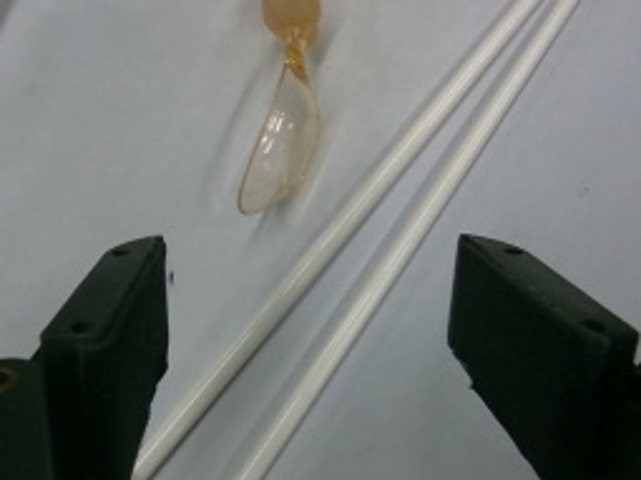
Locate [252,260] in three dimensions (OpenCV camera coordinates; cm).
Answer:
(-2.0, 0.6, 15.7)

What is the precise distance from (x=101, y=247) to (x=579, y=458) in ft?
0.43

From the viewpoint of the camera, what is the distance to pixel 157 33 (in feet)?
0.52

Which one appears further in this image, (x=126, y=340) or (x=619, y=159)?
(x=619, y=159)

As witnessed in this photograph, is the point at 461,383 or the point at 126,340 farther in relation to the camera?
the point at 461,383

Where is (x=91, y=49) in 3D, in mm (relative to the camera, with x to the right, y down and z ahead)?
(-69, -57, 157)

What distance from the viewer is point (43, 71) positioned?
157mm

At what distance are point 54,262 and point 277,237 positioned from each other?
0.07 metres

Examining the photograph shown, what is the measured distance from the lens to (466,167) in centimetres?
15.8

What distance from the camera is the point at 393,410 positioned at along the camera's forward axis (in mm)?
158

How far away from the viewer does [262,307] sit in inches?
6.18

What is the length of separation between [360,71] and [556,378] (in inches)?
4.24

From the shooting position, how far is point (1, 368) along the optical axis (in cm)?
6.5

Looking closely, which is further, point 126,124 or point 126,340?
point 126,124

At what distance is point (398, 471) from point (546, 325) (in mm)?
97

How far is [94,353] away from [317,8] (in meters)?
0.11

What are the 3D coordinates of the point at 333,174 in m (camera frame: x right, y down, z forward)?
(0.003, -0.019, 0.158)

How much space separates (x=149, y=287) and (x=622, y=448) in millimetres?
70

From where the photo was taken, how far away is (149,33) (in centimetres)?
15.8

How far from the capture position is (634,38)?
159 mm

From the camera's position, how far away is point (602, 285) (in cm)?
15.9
